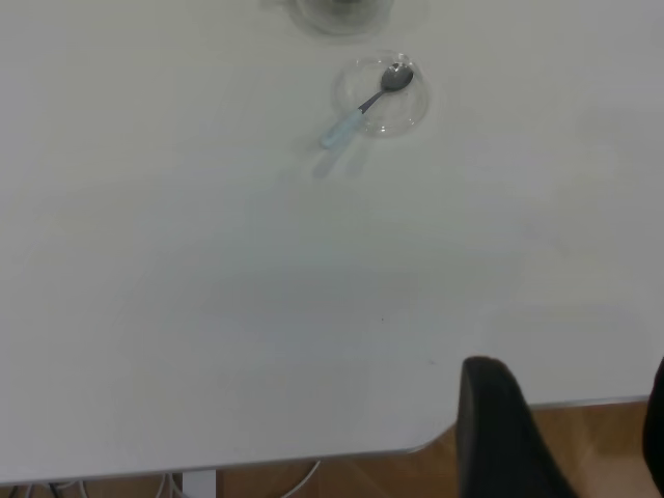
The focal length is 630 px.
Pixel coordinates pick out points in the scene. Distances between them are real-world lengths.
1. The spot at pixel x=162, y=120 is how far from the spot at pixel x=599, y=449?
Roughly 121.9 centimeters.
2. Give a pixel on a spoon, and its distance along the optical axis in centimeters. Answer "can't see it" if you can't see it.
x=362, y=104, 57.0 centimeters
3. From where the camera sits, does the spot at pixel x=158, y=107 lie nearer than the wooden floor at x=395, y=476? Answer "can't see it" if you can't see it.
Yes.
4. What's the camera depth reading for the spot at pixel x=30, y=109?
Roughly 55.4 centimeters.
